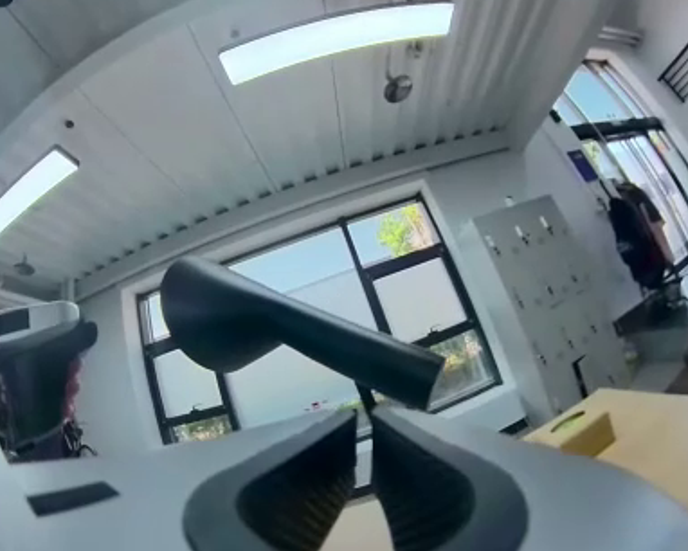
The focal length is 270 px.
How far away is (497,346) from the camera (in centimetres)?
213.0

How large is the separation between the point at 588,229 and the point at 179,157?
149.77 inches

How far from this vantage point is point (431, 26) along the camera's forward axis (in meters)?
1.02

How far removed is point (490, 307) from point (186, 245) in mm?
2820

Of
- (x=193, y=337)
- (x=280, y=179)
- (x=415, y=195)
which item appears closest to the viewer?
(x=193, y=337)

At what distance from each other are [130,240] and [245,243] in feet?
3.86

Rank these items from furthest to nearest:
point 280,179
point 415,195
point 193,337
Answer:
point 415,195 > point 280,179 > point 193,337

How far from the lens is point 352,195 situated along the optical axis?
2.55 m

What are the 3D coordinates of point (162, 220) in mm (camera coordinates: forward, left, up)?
(2273, 1688, 507)

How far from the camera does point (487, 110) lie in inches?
85.19

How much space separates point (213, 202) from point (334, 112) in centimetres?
133.2

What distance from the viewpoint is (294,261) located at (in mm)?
2743

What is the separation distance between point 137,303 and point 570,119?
5.97m

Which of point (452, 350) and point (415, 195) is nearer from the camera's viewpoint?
point (452, 350)

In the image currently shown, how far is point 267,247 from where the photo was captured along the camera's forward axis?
277.2 centimetres

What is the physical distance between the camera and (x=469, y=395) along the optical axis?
7.325 feet

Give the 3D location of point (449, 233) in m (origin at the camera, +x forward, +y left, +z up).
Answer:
(2.410, -0.983, 0.399)

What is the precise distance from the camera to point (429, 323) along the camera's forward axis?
96.37 inches

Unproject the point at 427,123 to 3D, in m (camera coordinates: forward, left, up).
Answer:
(2.177, -0.736, 1.372)

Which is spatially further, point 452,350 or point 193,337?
point 452,350

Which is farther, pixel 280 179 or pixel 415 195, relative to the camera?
pixel 415 195

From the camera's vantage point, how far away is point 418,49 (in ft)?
4.76

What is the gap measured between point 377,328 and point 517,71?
2645 millimetres
